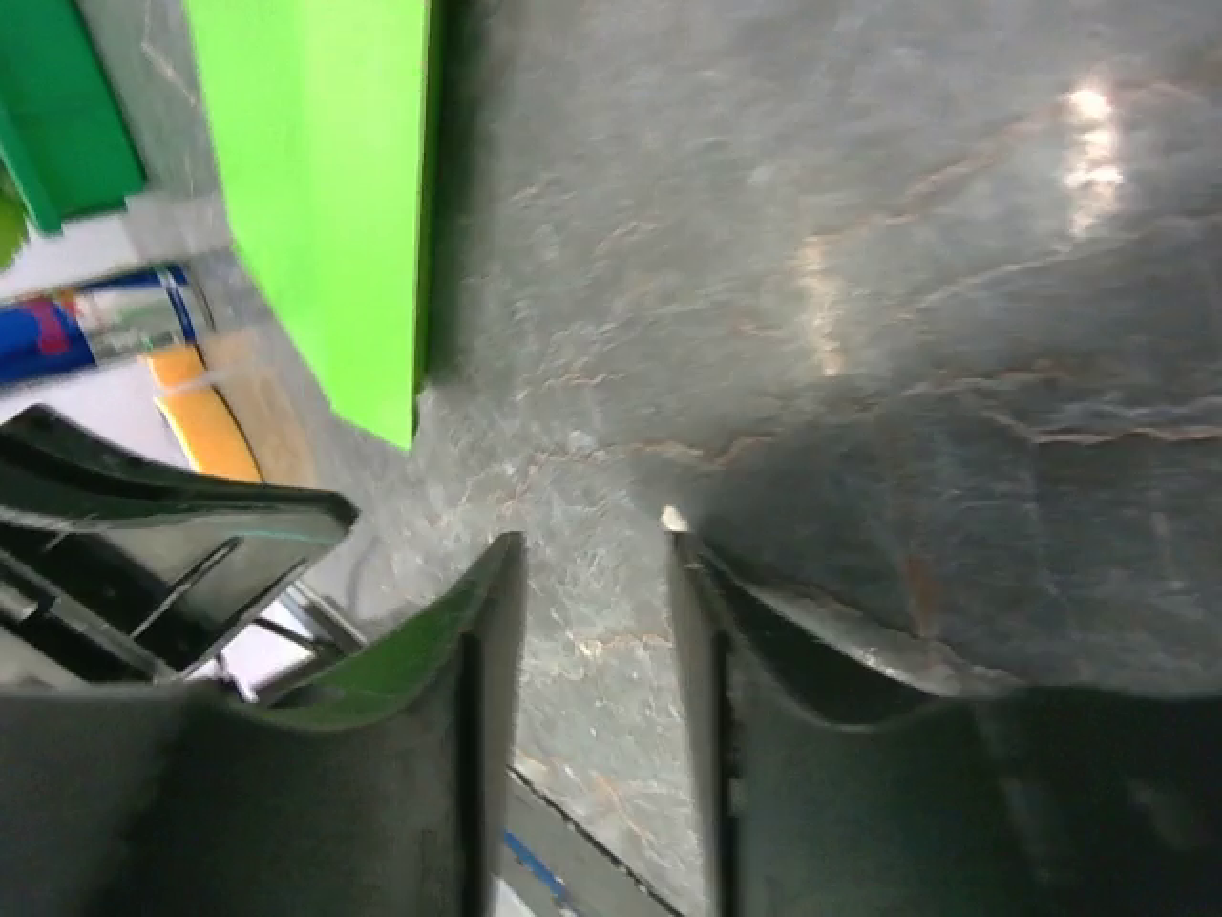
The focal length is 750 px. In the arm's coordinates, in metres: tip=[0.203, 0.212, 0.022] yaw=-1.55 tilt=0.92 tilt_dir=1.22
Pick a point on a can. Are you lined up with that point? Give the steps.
Can: at (146, 310)
Spot straight below the gripper: (651, 521)
Gap right in the picture ≈ -0.399 m
Gap up in the picture ≈ -0.069 m (as if seen from straight overhead; perspective puts the point's pixel above the landing spot)
Picture right, in the arm's axes = (cos(yaw), sin(yaw)) = (cos(-1.55), sin(-1.55)) = (0.021, -1.000)
Picture up, in the arm's axes = (-sin(yaw), cos(yaw)) = (1.000, 0.021)
Move = gap right · picture right + gap up · picture up = -0.399 · (0.021, -1.000) + (-0.069) · (1.000, 0.021) = (-0.077, 0.398) m
Goal = tip + move = (0.203, 0.212) + (-0.077, 0.398) = (0.126, 0.610) m
Distance to move = √((-0.077)² + 0.398²) = 0.405 m
Lined up (within 0.02 m)? 0.405 ≥ 0.02, so no
